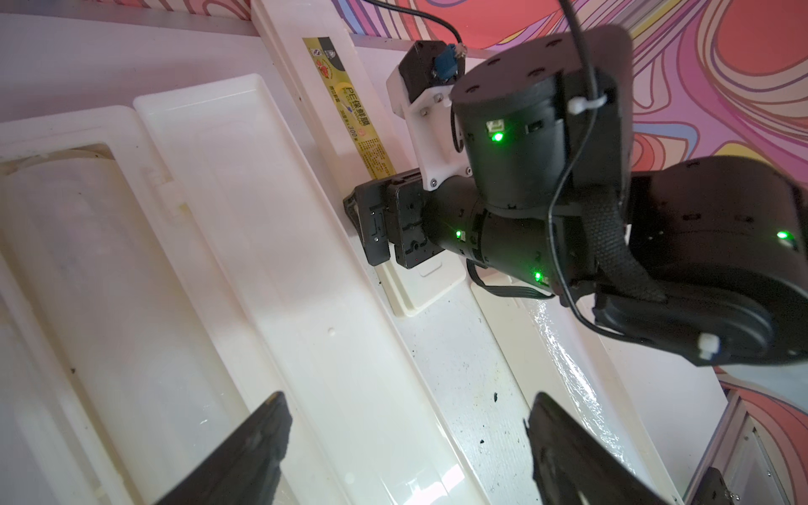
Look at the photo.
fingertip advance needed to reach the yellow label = 23.0 centimeters
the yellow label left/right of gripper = Left
